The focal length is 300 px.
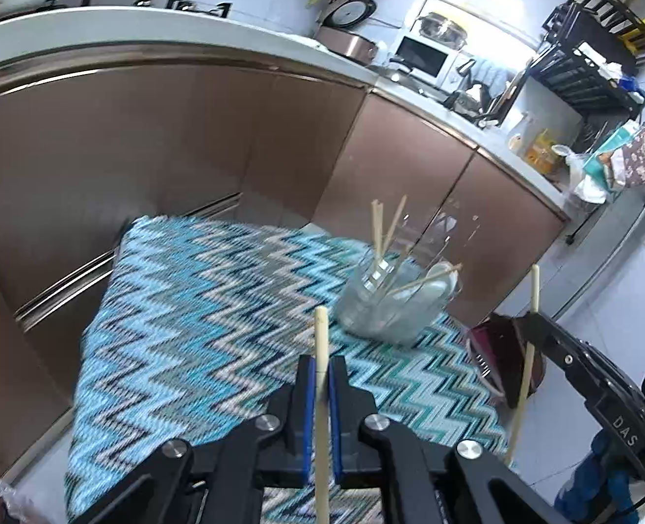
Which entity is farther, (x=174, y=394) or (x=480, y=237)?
(x=480, y=237)

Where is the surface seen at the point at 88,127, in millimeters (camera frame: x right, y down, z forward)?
(-287, -173, 260)

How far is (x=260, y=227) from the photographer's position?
53.7cm

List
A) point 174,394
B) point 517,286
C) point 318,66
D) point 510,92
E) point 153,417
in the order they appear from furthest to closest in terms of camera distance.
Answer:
point 510,92 → point 517,286 → point 318,66 → point 174,394 → point 153,417

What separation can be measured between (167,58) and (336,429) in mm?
450

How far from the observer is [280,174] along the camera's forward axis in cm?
84.2

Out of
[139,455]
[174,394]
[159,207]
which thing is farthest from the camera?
[159,207]

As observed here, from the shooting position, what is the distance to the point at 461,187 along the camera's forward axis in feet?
3.312

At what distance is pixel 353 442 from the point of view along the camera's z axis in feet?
0.230

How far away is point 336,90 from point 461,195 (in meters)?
0.589

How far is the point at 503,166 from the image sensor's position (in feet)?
2.959

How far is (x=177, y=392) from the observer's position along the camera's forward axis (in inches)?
10.81

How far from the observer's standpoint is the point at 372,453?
2.64 inches

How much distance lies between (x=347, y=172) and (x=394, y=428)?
1197mm

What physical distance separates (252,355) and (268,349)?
0.024 m

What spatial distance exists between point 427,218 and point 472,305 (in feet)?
1.431

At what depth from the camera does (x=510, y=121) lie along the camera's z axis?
1214 millimetres

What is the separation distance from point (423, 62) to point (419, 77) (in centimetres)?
9.2

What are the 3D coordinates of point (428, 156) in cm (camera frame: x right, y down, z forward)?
(39.1, -39.5, 101.9)

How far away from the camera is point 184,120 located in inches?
16.19

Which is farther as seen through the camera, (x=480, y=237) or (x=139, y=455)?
(x=480, y=237)

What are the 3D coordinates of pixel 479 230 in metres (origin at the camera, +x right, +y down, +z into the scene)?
(0.603, -0.130, 1.047)

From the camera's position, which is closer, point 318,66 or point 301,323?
point 301,323
